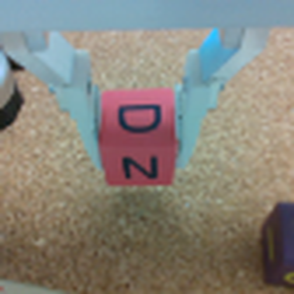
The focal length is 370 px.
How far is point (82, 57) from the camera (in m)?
0.144
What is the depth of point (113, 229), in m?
0.224
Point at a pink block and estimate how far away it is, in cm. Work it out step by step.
Location: (138, 141)
Edges: (99, 136), (173, 136)
Size in the image = 173 - 99 = 74 px
Actual size ≈ 3.3 cm
Depth = focal length · actual size / size in the image = 370 · 3.3 / 74 = 16.5 cm
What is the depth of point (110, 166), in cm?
18.5
